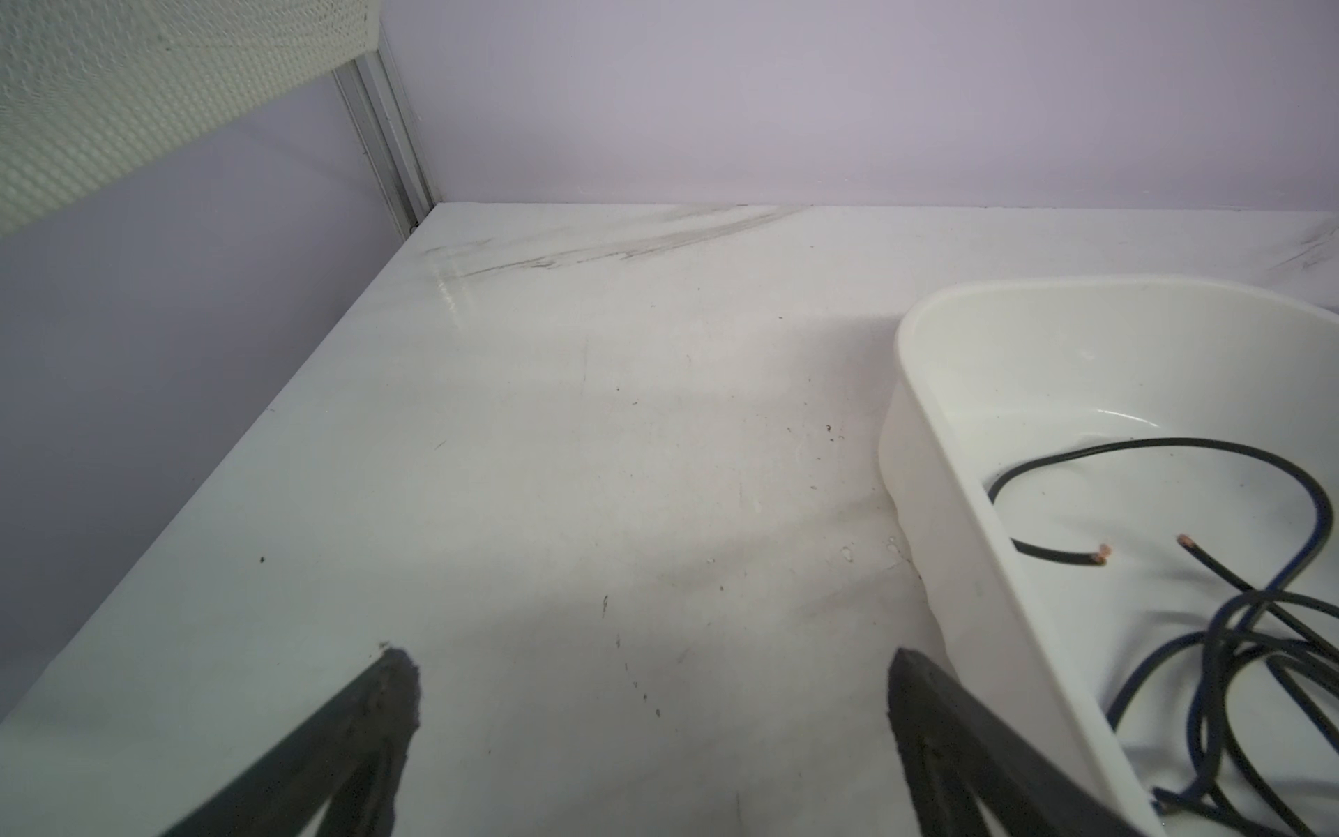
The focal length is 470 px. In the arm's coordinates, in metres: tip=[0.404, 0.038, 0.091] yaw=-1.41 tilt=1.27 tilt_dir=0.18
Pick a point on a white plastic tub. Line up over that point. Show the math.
White plastic tub: pixel (1034, 367)
Spot straight below the gripper: (667, 771)
Offset right in the image: about 0.165 m
Offset up in the image: about 0.127 m
Image right, in the arm's axes = (cos(yaw), sin(yaw)) = (cos(-1.41), sin(-1.41)) = (0.160, -0.987)
Image up, in the arm's axes = (-sin(yaw), cos(yaw)) = (0.987, 0.160)
Move = offset right * image right + offset up * image up = 0.165 * (0.160, -0.987) + 0.127 * (0.987, 0.160) = (0.152, -0.143) m
Target = tip + move = (0.404, 0.038) + (0.152, -0.143) = (0.556, -0.105) m
Length of the move = sqrt(0.152^2 + (-0.143)^2) = 0.209 m
Lined up already (within 0.02 m)? 0.209 >= 0.02, so no
